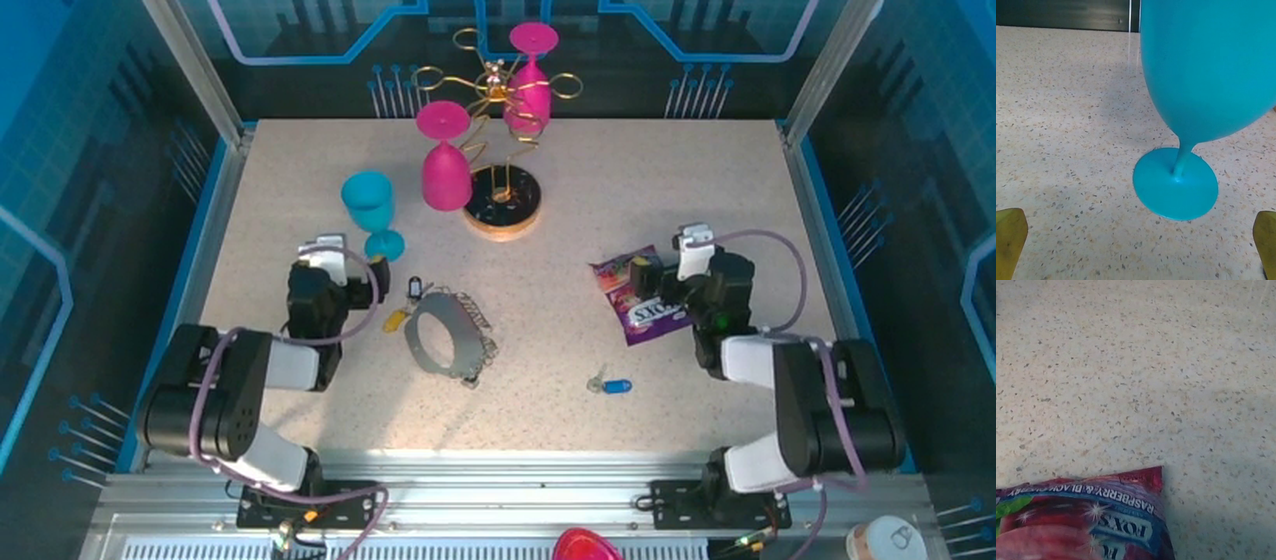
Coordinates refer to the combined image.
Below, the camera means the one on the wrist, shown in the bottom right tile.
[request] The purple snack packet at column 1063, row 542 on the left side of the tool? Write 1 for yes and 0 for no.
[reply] 1
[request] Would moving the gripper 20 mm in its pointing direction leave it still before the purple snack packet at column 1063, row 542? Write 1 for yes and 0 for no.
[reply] 1
